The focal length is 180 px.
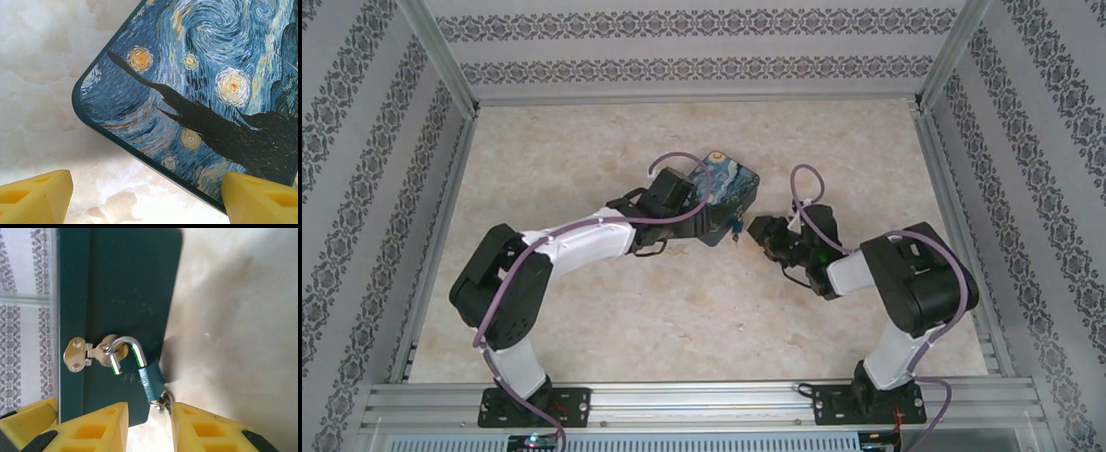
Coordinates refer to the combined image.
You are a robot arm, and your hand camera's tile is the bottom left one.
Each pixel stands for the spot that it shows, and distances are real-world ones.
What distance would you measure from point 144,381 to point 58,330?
0.063 meters

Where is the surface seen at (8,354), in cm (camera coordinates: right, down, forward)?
(-52.1, 4.5, 67.4)

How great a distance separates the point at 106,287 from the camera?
0.358 feet

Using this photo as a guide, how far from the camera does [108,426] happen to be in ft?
0.222

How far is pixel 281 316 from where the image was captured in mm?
71

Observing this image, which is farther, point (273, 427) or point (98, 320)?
point (98, 320)

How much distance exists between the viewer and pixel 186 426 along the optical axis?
6.6 cm

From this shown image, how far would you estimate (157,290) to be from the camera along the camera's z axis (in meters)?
0.125

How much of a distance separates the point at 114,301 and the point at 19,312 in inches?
31.26

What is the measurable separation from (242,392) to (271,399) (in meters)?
0.013

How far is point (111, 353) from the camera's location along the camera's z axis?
11.8 cm

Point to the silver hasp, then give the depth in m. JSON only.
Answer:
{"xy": [77, 354], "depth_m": 0.111}

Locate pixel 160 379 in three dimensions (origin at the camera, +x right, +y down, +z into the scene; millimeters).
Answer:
(8, 27, 132)

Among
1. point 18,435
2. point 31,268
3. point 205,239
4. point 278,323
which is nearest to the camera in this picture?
point 278,323

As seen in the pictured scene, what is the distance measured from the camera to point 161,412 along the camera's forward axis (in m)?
0.152

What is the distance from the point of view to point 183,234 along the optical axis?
0.391ft

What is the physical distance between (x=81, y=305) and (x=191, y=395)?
8.8 centimetres

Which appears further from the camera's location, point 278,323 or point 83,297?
point 83,297
